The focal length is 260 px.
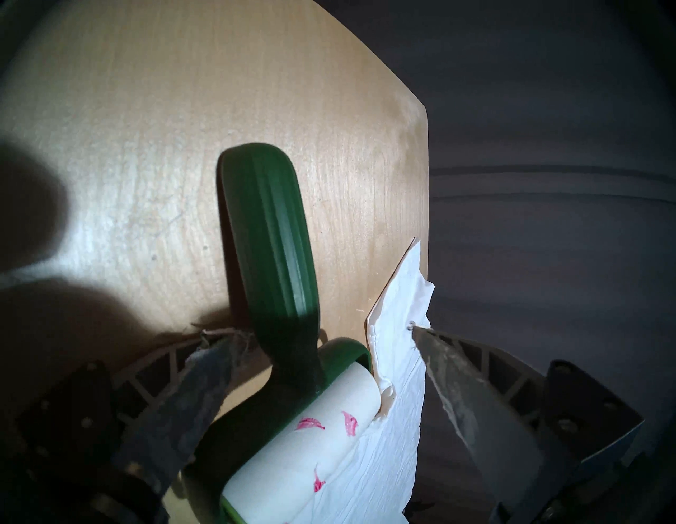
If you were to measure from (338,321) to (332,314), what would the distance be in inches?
0.42

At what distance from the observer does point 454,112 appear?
79.0 cm

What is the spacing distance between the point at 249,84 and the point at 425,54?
0.968 m

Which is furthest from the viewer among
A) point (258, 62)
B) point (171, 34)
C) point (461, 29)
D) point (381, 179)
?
point (461, 29)

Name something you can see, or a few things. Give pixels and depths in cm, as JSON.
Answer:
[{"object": "handle", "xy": [268, 233], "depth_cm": 9.1}]

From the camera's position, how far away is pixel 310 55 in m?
0.140

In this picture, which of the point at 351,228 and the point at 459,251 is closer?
the point at 351,228

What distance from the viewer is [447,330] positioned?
3.252 feet

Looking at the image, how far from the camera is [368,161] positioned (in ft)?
0.702

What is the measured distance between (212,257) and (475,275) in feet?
3.158

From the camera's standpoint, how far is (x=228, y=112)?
101 mm

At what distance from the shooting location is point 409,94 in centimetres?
30.2

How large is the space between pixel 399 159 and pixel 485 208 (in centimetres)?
69.6

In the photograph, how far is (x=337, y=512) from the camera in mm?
221

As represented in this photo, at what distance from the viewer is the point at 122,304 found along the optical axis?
75 millimetres

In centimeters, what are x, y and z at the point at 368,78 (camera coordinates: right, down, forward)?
(2.9, -15.5, 20.4)

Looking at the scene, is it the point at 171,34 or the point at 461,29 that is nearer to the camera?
the point at 171,34

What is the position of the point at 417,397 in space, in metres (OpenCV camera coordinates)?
(0.151, 0.247, 0.443)
